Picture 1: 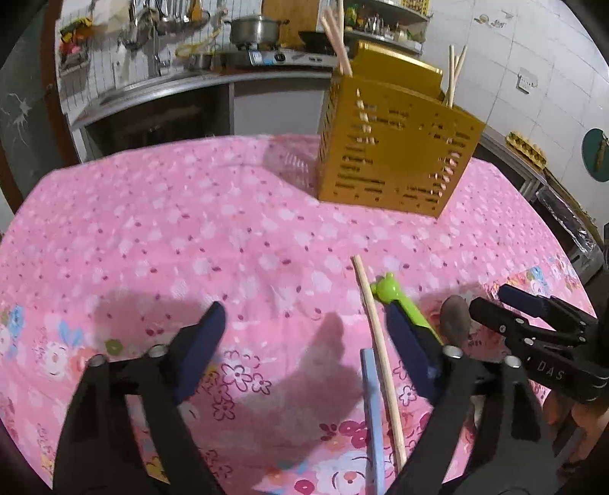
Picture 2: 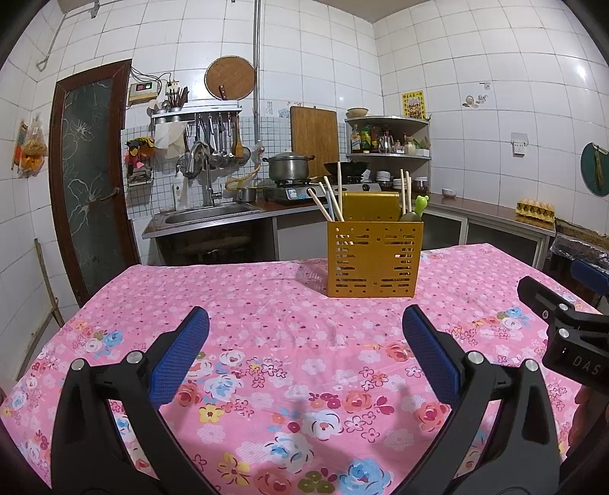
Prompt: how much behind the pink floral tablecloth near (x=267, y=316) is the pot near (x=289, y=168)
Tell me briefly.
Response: Roughly 0.974 meters farther from the camera.

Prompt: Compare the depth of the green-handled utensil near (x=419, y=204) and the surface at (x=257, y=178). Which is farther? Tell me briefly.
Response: Probably the surface at (x=257, y=178).

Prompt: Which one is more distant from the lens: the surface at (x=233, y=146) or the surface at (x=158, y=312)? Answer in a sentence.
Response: The surface at (x=233, y=146) sits farther back.

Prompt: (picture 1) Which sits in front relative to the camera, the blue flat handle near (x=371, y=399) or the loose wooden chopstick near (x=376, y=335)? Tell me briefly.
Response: Closer: the blue flat handle

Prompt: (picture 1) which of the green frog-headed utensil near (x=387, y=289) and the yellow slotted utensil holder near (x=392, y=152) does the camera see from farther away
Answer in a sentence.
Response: It's the yellow slotted utensil holder.

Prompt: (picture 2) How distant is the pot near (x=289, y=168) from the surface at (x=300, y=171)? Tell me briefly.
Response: Somewhere around 0.069 meters.

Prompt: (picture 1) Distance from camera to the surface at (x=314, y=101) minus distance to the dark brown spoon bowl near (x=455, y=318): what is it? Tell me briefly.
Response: About 0.918 meters.

